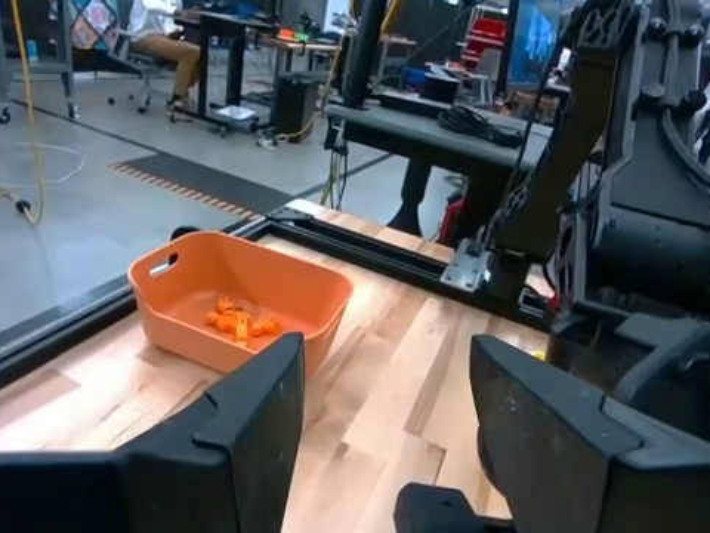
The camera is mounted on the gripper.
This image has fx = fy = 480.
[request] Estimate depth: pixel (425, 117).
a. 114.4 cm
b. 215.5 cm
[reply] a. 114.4 cm
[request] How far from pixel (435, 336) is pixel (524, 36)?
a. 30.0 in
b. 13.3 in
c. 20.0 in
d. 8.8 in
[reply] a. 30.0 in
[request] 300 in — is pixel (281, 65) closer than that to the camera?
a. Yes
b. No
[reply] a. Yes
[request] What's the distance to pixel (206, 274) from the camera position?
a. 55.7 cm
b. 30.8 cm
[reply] a. 55.7 cm
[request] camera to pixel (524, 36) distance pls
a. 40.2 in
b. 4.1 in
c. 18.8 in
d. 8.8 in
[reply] a. 40.2 in
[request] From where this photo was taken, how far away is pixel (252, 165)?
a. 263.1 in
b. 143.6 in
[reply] b. 143.6 in
